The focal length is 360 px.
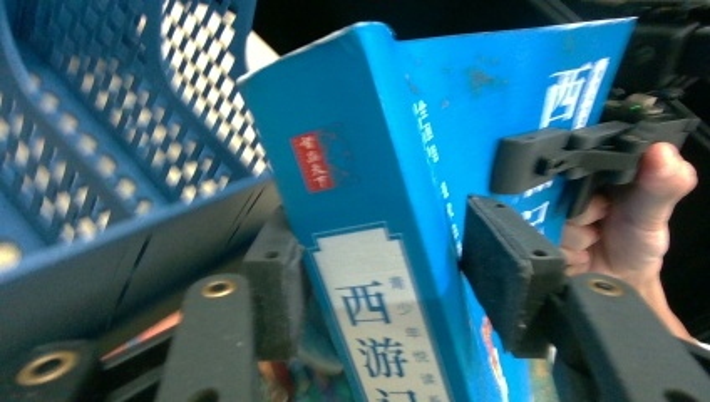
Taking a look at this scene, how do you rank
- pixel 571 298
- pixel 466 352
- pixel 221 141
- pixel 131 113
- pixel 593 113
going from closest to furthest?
pixel 571 298 < pixel 466 352 < pixel 593 113 < pixel 221 141 < pixel 131 113

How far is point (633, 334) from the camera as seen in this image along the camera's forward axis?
0.053 metres

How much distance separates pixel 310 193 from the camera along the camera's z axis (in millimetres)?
81

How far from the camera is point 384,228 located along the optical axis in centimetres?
7.8

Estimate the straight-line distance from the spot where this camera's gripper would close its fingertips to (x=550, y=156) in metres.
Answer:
0.084

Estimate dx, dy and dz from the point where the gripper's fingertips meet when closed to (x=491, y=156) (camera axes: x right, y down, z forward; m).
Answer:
(0.043, -0.025, 0.027)

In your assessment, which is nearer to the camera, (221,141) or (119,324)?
(119,324)

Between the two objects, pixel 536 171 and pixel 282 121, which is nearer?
pixel 282 121

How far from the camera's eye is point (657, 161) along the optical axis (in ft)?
0.522

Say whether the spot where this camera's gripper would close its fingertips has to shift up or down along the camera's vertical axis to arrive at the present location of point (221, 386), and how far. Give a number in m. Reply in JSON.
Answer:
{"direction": "down", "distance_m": 0.018}

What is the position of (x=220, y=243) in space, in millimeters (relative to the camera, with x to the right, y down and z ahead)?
(-95, 30, 254)

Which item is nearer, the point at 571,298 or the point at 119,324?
the point at 571,298

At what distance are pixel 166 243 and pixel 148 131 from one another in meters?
0.125

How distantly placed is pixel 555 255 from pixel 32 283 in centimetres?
16.2

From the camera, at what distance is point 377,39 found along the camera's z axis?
68 mm

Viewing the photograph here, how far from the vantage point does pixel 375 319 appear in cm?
8.8

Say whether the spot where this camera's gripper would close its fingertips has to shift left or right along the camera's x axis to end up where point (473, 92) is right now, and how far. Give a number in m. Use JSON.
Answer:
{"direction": "right", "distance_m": 0.029}

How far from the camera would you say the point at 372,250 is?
0.081m

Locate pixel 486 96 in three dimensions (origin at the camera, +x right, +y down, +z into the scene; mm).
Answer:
(45, -36, 126)

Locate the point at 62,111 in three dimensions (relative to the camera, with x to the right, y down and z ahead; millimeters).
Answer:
(-227, -70, 279)

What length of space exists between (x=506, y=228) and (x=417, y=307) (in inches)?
1.04

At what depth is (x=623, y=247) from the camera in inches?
8.10

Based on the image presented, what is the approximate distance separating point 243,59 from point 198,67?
5.4cm

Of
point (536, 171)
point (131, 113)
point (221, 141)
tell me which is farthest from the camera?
point (131, 113)

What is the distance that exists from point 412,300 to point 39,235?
0.235 meters

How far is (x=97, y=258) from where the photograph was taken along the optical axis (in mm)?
146

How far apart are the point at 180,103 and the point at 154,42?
41 mm
